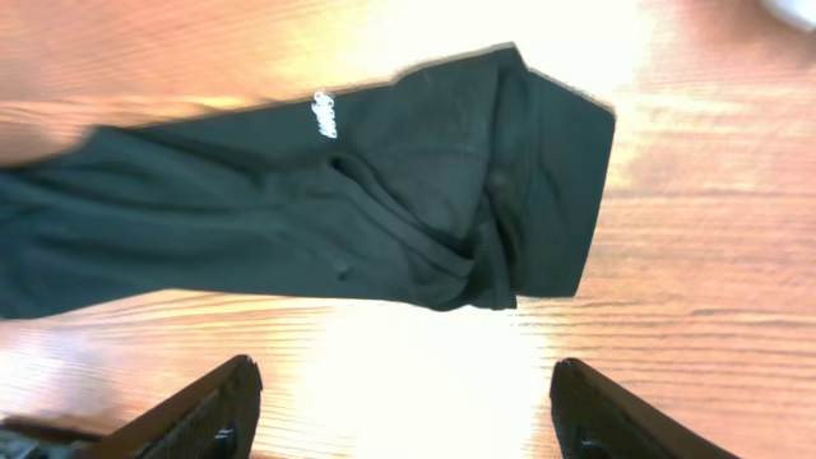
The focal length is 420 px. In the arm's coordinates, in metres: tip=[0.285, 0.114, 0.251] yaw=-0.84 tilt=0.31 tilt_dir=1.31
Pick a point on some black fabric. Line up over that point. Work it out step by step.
Black fabric: at (429, 211)
Spot straight below the gripper: (459, 221)
Offset right in the picture ≈ -0.024 m
Offset up in the picture ≈ 0.007 m
Picture right, in the arm's axes = (cos(yaw), sin(yaw)) = (cos(-0.84), sin(-0.84)) = (0.667, -0.745)
Picture up, in the arm's axes = (-sin(yaw), cos(yaw)) = (0.745, 0.667)
Move = offset right × picture right + offset up × picture up = -0.024 × (0.667, -0.745) + 0.007 × (0.745, 0.667) = (-0.011, 0.023) m
Target = tip + move = (0.285, 0.114) + (-0.011, 0.023) = (0.274, 0.137) m
Distance to move = √((-0.011)² + 0.023²) = 0.025 m
Lined up to begin with (within 0.02 m)? 0.025 ≥ 0.02, so no
